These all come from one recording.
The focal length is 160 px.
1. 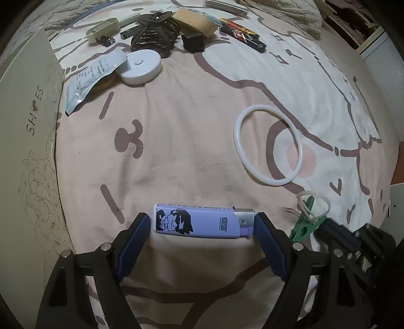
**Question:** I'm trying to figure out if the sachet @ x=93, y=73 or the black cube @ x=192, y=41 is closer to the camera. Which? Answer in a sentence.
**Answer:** Checking the sachet @ x=93, y=73 against the black cube @ x=192, y=41, the one with less depth is the sachet.

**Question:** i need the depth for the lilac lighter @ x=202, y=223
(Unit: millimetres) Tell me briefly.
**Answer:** The depth at the lilac lighter @ x=202, y=223 is 110 mm.

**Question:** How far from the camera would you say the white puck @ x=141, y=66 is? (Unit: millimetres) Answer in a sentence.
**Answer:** The estimated depth of the white puck @ x=141, y=66 from the camera is 132 mm.

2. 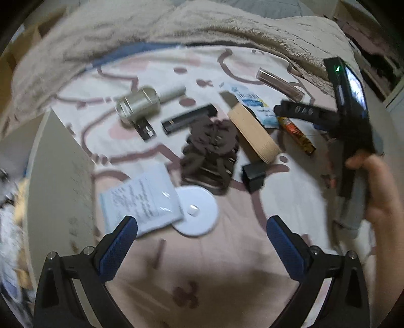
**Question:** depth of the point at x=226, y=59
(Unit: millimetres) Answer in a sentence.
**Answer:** The photo places the point at x=226, y=59 at a depth of 247 mm.

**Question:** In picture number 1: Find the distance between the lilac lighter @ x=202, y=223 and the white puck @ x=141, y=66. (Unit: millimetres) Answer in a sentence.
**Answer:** distance from the lilac lighter @ x=202, y=223 to the white puck @ x=141, y=66 is roughly 169 mm

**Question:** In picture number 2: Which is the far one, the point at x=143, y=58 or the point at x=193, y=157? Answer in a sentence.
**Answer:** For the point at x=143, y=58 versus the point at x=193, y=157, the deeper object is the point at x=143, y=58.

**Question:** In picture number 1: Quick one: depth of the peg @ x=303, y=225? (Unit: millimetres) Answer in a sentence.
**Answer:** The camera sees the peg @ x=303, y=225 at a depth of 115 mm.

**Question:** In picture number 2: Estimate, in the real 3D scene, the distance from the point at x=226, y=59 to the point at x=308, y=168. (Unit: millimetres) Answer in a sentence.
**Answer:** Measured point to point, the point at x=226, y=59 and the point at x=308, y=168 are 253 mm apart.

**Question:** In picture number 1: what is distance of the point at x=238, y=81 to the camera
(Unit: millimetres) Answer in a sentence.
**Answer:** The distance between the lens and the point at x=238, y=81 is 151 mm.

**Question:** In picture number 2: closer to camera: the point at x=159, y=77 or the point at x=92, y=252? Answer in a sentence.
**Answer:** In the depth comparison of the point at x=159, y=77 and the point at x=92, y=252, the closer one is the point at x=92, y=252.

